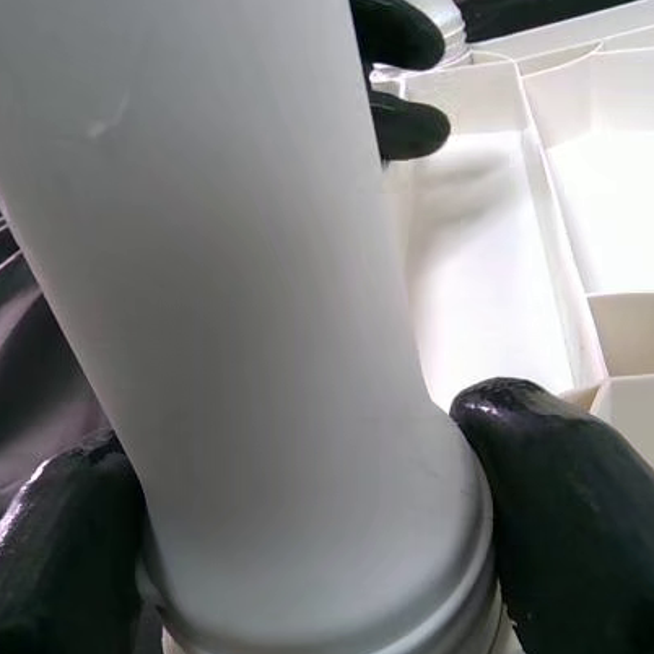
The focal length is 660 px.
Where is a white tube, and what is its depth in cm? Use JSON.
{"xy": [171, 140], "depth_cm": 5.3}
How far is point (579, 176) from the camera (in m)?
0.241
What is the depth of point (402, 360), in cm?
6.8
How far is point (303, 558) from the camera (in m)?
0.070
